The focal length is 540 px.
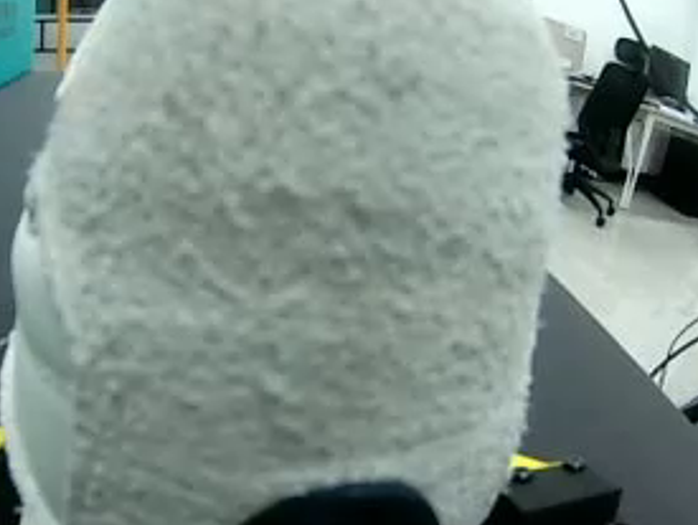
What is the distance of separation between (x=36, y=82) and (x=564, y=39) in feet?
12.131

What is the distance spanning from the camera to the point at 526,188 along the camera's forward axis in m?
0.057

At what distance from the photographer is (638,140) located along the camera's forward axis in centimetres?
349.2

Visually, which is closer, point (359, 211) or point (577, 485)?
point (359, 211)

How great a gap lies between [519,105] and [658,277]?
297.4cm

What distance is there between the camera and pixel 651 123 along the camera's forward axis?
3.276m

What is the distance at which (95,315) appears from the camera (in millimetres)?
49

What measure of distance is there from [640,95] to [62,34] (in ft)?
10.191

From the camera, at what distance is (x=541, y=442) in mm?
162

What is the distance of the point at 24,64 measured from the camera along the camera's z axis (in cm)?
53.1

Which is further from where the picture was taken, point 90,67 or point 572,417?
point 572,417

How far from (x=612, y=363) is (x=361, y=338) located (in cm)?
20.4

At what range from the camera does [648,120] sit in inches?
128.59

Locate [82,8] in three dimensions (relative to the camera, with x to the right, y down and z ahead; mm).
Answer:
(-1253, -1277, 2184)

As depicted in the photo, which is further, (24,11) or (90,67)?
(24,11)

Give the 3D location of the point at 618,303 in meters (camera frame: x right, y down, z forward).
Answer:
(1.197, 0.176, 2.132)

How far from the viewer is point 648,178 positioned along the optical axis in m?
4.074

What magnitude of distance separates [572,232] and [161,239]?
9.920 feet

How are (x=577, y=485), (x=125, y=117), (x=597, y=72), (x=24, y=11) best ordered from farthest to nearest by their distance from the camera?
(x=597, y=72) > (x=24, y=11) > (x=577, y=485) > (x=125, y=117)

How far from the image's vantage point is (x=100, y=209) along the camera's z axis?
0.160 feet

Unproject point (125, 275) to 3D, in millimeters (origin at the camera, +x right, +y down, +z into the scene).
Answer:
(-22, 1, 49)

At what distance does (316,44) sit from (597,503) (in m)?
0.078

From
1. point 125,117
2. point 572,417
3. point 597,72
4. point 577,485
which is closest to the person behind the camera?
point 125,117
